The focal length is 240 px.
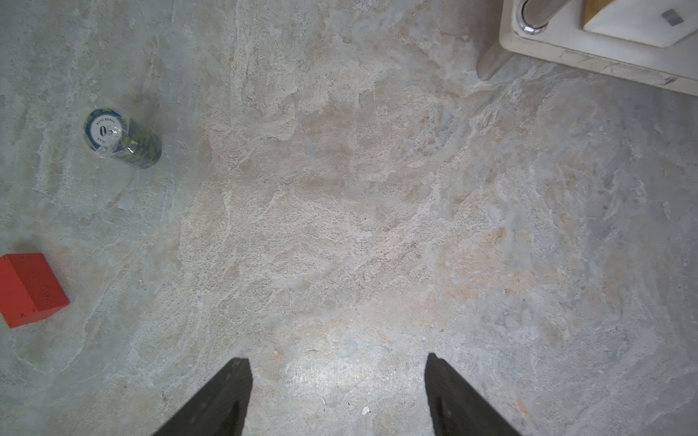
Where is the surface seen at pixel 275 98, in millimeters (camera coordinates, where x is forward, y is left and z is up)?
(266, 71, 132)

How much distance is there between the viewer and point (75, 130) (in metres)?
0.252

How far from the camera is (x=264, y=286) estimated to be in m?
0.259

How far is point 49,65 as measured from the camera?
252 millimetres

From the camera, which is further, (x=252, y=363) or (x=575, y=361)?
(x=575, y=361)

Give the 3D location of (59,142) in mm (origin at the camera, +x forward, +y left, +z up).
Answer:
(251, 289, 83)

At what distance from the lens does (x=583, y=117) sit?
28.5cm

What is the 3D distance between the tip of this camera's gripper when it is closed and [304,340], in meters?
0.179

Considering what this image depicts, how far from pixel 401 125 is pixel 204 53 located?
0.225 metres

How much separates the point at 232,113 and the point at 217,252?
0.460ft

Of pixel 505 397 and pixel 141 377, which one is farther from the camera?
pixel 505 397

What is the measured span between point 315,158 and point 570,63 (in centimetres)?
25.7

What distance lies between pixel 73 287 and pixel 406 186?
1.178ft

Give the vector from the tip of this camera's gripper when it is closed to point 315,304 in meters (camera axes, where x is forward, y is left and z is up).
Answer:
(0.166, 0.027, -0.027)

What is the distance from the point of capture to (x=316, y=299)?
0.857 feet

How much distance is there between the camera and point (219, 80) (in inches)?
10.35

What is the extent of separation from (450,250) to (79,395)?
16.09 inches

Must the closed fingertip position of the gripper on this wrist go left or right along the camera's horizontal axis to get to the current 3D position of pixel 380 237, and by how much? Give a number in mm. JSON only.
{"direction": "right", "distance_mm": 44}

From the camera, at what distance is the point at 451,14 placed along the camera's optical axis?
280mm

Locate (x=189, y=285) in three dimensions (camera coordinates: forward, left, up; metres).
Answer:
(0.254, 0.156, -0.057)

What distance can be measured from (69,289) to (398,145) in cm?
37.1

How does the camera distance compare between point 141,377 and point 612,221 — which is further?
point 612,221

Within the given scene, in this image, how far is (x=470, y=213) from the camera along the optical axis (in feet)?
0.901

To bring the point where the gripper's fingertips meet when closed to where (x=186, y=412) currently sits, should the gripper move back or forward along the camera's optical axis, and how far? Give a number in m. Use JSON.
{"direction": "back", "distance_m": 0.031}

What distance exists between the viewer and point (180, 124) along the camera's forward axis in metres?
0.259
